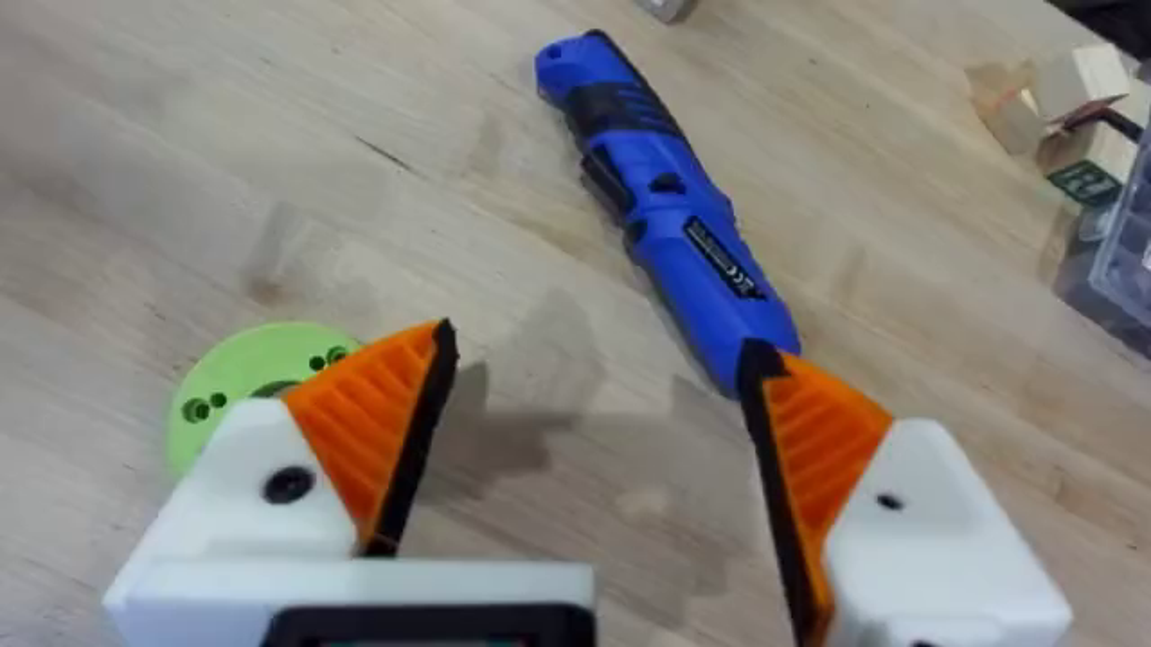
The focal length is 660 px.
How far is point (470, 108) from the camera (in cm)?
33.3
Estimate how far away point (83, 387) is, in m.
0.274
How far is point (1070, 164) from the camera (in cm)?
38.4
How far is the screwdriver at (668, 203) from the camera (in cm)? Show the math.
Real size: about 4.7 cm
Endpoints: (624, 232), (709, 178)
Apparent size = sqrt((709 - 624)^2 + (232 - 178)^2) = 101 px
Depth = focal length * real size / apparent size = 660 * 4.7 / 101 = 30.7 cm
